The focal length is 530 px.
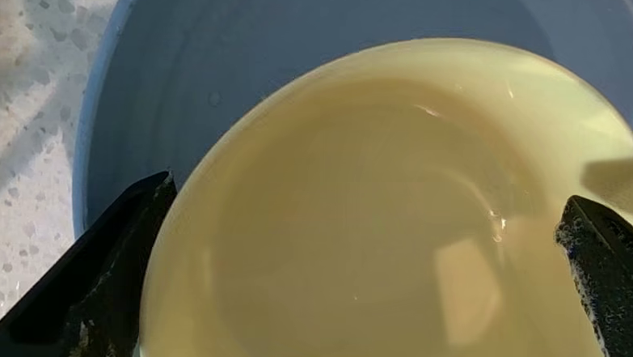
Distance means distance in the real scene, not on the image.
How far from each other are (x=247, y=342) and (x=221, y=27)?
83 millimetres

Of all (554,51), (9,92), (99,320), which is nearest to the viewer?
(99,320)

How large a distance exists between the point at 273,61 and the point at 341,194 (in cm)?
4.1

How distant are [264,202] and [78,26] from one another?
0.202 ft

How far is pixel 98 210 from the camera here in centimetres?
11.5

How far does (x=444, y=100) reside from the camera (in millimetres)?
137

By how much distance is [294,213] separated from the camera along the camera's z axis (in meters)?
0.144

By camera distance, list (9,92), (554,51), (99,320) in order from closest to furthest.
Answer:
1. (99,320)
2. (9,92)
3. (554,51)

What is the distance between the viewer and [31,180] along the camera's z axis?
128 millimetres

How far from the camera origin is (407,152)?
0.147m

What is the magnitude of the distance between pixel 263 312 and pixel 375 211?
42 mm

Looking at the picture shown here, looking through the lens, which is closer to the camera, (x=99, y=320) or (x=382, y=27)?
(x=99, y=320)

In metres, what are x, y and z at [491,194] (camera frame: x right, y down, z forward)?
(0.052, 0.005, 0.154)

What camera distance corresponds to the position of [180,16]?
0.419ft

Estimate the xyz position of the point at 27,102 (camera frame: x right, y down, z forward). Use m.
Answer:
(-0.068, -0.018, 0.125)

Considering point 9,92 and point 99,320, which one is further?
point 9,92

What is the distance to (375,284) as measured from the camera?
0.503 feet

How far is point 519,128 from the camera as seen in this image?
0.135 m

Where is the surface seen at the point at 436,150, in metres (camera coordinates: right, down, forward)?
(0.033, -0.008, 0.148)

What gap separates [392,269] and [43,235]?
0.095m

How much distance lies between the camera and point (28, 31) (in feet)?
0.403
